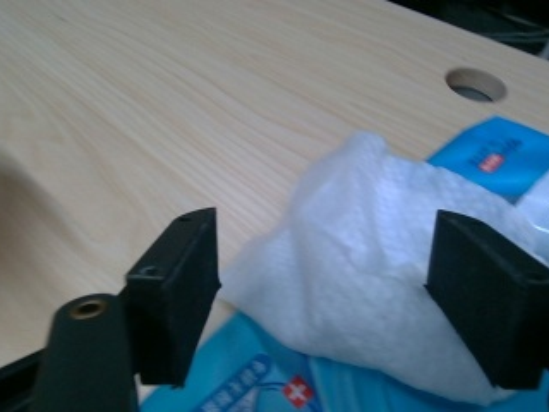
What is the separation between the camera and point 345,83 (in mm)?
292

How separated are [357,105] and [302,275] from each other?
8.10 inches

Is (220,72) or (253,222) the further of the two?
(220,72)

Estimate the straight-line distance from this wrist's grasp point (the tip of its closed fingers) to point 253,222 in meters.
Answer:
0.097

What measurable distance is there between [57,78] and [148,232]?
0.577 ft

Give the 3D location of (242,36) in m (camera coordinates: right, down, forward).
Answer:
(-0.028, -0.153, 0.337)

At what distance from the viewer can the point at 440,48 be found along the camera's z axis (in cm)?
33.1

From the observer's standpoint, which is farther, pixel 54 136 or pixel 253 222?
pixel 54 136

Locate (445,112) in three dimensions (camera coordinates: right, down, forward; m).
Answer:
(0.127, -0.069, 0.271)

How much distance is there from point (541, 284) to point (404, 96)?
0.249 m

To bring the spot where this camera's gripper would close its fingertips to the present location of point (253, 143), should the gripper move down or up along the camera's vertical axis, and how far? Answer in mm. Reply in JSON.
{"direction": "up", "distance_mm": 48}

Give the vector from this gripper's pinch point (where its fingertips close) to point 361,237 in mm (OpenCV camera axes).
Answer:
(9, 2, -16)

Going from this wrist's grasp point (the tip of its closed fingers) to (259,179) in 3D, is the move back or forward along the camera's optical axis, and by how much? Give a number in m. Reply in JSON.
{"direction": "forward", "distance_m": 0.115}

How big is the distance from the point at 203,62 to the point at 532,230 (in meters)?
0.270

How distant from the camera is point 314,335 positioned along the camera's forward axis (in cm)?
10.6

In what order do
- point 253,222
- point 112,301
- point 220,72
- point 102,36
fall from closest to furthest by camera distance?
point 112,301 → point 253,222 → point 220,72 → point 102,36

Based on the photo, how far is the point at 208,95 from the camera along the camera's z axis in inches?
11.02

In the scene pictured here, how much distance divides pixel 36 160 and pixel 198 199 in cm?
10.8

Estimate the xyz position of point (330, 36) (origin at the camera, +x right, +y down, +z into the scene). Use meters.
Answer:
(0.052, -0.155, 0.340)

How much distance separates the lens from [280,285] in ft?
0.334

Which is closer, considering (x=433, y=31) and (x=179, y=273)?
(x=179, y=273)

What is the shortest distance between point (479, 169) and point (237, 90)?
194 millimetres

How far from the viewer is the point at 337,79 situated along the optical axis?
0.296m

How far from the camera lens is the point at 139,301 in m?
0.066

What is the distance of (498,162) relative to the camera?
14.1 centimetres

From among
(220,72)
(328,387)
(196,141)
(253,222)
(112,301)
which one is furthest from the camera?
(220,72)

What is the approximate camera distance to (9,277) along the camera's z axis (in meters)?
0.184
